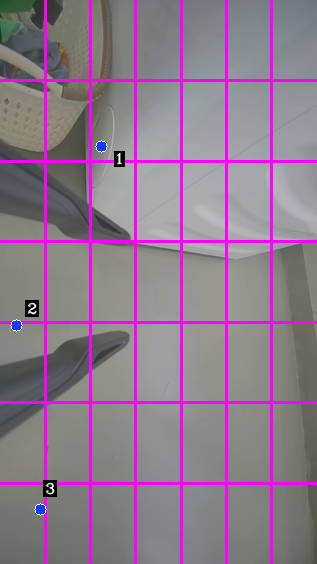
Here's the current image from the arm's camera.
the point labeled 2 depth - 26.6 cm
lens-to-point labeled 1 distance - 30.3 cm
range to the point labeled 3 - 25.1 cm
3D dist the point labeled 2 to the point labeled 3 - 23.1 cm
